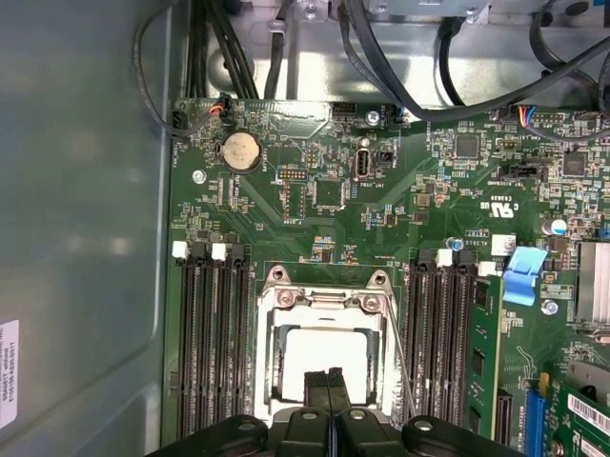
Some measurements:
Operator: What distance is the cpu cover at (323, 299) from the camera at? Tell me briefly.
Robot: Maybe 0.20 m.
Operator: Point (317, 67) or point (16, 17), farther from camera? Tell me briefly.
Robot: point (317, 67)
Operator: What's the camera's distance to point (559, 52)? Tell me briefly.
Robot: Somewhere near 0.22 m.
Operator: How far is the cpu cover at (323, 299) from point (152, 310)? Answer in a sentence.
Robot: It's about 0.09 m.
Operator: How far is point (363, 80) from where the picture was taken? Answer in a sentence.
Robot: I'd say 0.22 m.
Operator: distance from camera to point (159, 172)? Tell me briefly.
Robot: 0.20 m from the camera.
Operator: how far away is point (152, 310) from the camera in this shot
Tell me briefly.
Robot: Maybe 0.20 m.
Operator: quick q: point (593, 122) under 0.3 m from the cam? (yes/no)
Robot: yes
